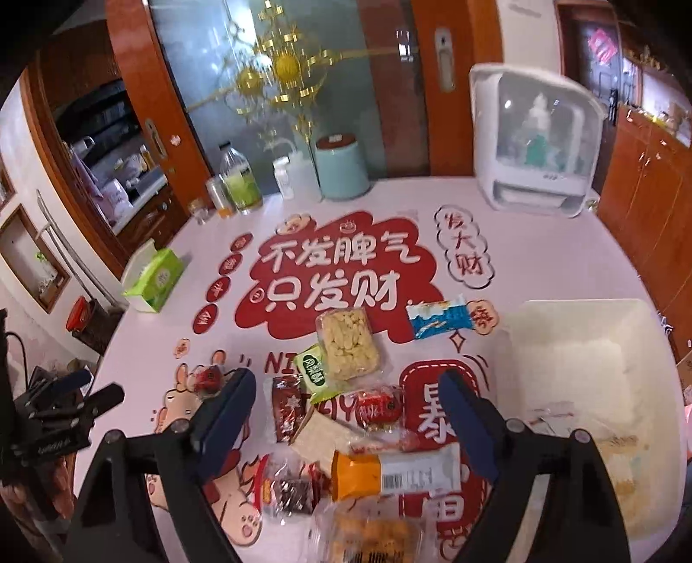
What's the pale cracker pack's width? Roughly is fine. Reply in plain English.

The pale cracker pack is approximately 6 centimetres in width.

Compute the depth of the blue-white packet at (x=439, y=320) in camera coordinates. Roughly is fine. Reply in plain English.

The camera's distance to the blue-white packet at (x=439, y=320) comes out to 31 centimetres.

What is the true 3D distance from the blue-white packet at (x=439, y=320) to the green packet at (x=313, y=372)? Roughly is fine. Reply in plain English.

The estimated distance from the green packet at (x=313, y=372) to the blue-white packet at (x=439, y=320) is 16 centimetres.

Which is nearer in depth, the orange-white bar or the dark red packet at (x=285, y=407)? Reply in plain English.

Of the dark red packet at (x=285, y=407) and the orange-white bar, the one nearer the lens is the orange-white bar.

